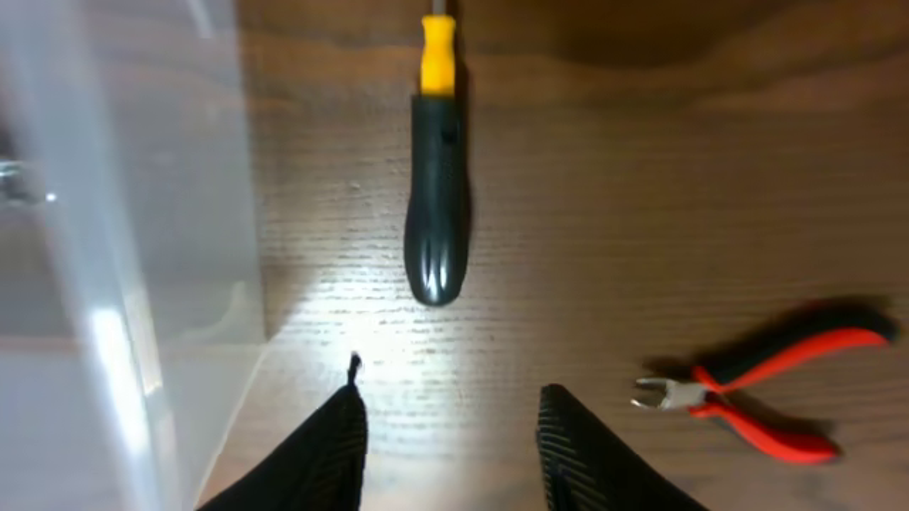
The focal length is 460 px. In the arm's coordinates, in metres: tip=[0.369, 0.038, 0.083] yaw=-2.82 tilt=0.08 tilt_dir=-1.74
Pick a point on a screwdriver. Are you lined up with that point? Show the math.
Screwdriver: at (436, 227)
Where the gripper would land: (443, 275)
Offset right in the picture ≈ -0.003 m
Offset up in the picture ≈ 0.018 m
Picture right, in the arm's axes = (cos(yaw), sin(yaw)) = (cos(-2.82), sin(-2.82)) = (-0.949, -0.316)
Picture up, in the arm's axes = (-sin(yaw), cos(yaw)) = (0.316, -0.949)
Move = offset right · picture right + offset up · picture up = -0.003 · (-0.949, -0.316) + 0.018 · (0.316, -0.949) = (0.009, -0.016) m
New position = tip + move = (0.369, 0.038) + (0.009, -0.016) = (0.378, 0.022) m
Length of the move = √(0.009² + (-0.016)²) = 0.018 m
Lined up (within 0.02 m)? 0.018 < 0.02, so yes
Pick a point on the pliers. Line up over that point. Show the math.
Pliers: at (828, 331)
Where the gripper would land: (443, 275)
Offset right in the picture ≈ 0.161 m
Offset up in the picture ≈ -0.032 m
Picture right, in the arm's axes = (cos(yaw), sin(yaw)) = (cos(-2.82), sin(-2.82)) = (-0.949, -0.316)
Picture up, in the arm's axes = (-sin(yaw), cos(yaw)) = (0.316, -0.949)
Move = offset right · picture right + offset up · picture up = 0.161 · (-0.949, -0.316) + (-0.032) · (0.316, -0.949) = (-0.163, -0.021) m
New position = tip + move = (0.369, 0.038) + (-0.163, -0.021) = (0.206, 0.017) m
Length of the move = √((-0.163)² + (-0.021)²) = 0.164 m
Already lined up (within 0.02 m)? 0.164 ≥ 0.02, so no
